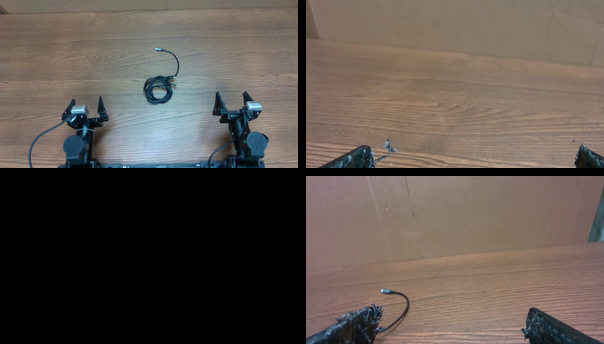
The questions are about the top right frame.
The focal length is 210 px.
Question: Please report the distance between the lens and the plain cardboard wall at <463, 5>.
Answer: Approximately 56.1 centimeters.

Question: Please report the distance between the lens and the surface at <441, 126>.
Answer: Approximately 35.4 centimeters.

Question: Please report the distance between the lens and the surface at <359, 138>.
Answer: Approximately 33.1 centimeters.

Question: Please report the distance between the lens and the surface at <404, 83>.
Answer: Approximately 47.1 centimeters.

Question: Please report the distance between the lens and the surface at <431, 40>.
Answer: Approximately 62.5 centimeters.

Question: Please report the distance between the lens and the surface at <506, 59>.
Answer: Approximately 59.3 centimeters.

